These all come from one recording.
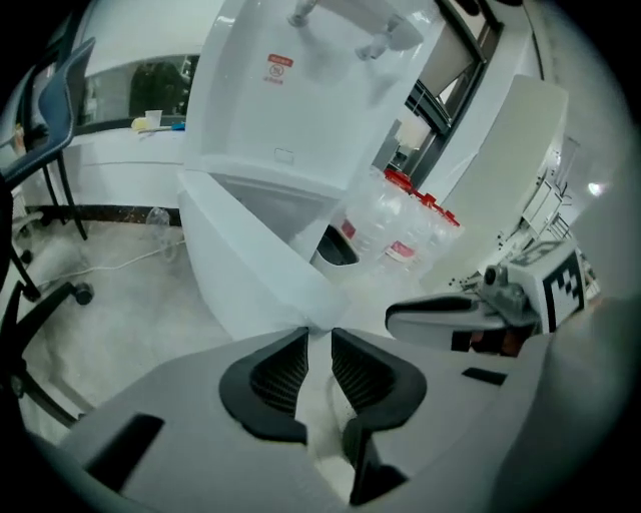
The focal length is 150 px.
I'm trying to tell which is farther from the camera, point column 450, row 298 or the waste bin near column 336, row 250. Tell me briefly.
That's the waste bin near column 336, row 250.

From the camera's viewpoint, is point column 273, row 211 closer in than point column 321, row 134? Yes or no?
No

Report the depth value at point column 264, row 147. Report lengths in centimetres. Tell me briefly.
Looks like 20.3 centimeters.

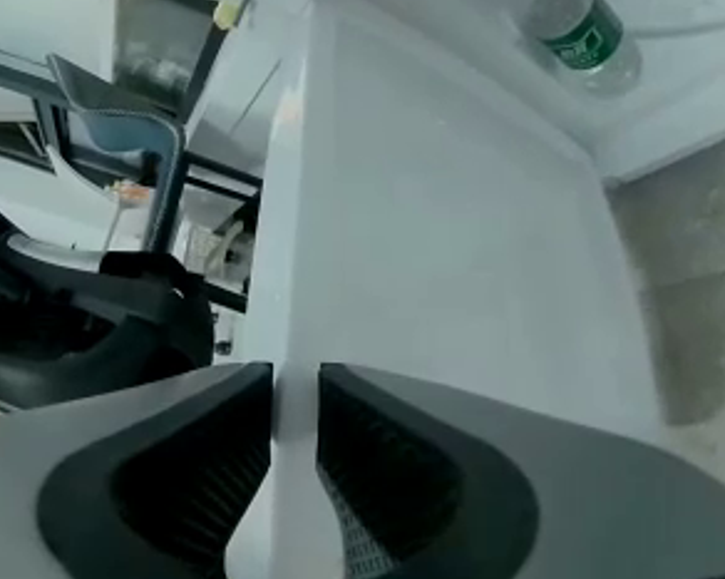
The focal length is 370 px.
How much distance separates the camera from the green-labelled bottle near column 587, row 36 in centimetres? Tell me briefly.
Approximately 24.6 centimeters.

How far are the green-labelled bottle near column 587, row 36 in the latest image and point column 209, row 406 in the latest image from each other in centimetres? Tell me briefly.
My estimate is 35.9 centimeters.

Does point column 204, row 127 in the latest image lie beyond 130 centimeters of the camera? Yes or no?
No

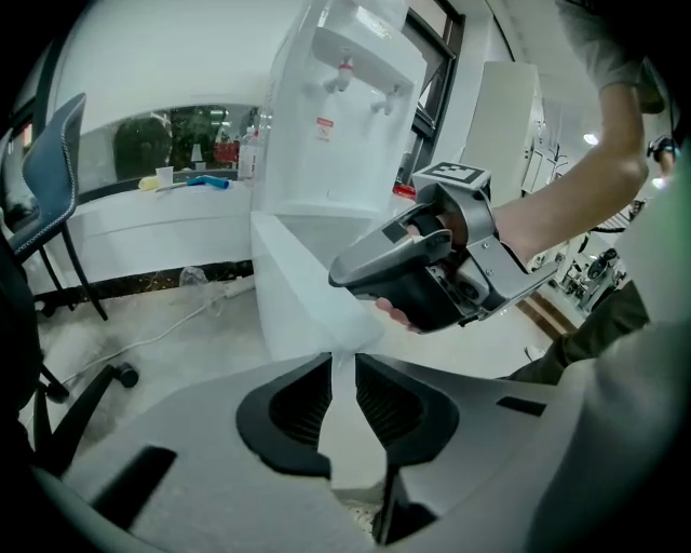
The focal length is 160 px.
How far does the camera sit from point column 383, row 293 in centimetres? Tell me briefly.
16.5 centimeters.

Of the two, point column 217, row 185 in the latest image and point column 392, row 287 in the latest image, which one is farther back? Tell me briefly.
Point column 217, row 185 in the latest image is further.

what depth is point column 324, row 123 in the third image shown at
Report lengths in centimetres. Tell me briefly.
23.9 centimeters, roughly.

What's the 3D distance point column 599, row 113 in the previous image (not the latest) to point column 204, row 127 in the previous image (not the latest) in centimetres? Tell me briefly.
Around 90.7 centimeters, point to point.

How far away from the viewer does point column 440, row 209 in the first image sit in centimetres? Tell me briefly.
71.6 centimeters from the camera.

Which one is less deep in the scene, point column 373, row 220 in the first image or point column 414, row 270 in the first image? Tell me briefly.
Point column 373, row 220 in the first image, by the look of it.

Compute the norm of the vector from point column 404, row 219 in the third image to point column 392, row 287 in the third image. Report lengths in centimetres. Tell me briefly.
6.7 centimeters or so.

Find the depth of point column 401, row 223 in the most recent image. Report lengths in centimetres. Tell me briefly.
That's 13.5 centimeters.

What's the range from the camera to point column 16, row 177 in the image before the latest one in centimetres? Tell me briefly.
It's 162.2 centimeters away.

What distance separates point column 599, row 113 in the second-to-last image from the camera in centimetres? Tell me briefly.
Roughly 33.1 centimeters.

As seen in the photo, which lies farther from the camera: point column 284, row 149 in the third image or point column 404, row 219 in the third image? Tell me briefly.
Farther: point column 284, row 149 in the third image

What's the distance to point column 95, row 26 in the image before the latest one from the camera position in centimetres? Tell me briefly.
It's roughly 86.6 centimeters from the lens.

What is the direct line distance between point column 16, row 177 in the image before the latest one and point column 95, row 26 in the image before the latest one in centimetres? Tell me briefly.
~142.7 centimeters

